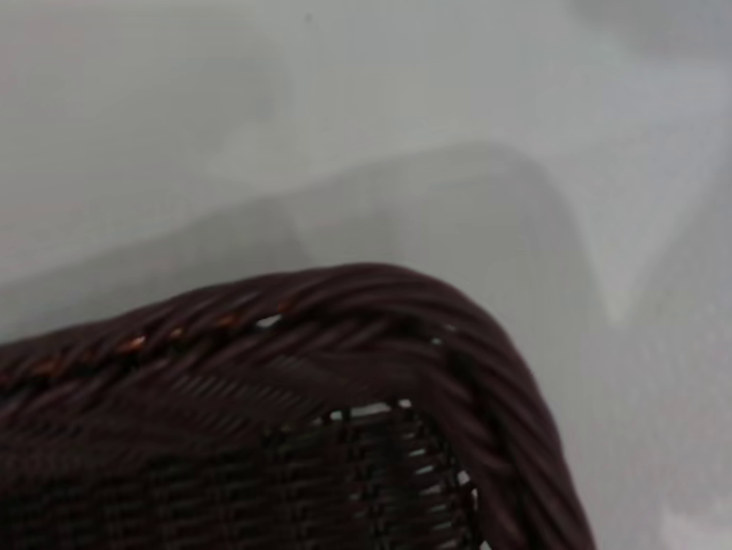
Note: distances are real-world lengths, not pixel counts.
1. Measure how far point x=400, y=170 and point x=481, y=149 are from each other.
They're about 0.032 m apart.
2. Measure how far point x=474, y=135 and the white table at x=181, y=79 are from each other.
They're about 0.118 m apart.
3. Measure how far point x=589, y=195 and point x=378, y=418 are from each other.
They're about 0.117 m apart.
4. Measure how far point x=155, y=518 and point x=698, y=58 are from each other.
They're about 0.263 m apart.
